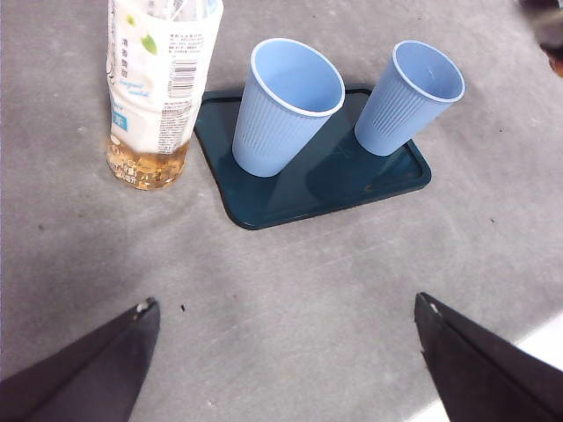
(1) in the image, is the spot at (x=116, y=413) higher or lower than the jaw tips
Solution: Lower.
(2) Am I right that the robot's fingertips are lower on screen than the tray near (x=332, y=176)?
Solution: Yes.
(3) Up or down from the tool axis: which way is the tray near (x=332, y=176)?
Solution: Down.
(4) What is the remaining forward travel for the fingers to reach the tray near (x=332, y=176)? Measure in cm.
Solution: 31.2 centimeters.
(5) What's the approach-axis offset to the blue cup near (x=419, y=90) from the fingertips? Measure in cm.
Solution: 29.3 centimeters.
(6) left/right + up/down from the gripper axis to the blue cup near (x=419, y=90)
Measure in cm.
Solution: Right 12.3 centimeters and up 4.6 centimeters.
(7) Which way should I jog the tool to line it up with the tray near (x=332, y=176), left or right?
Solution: Right.
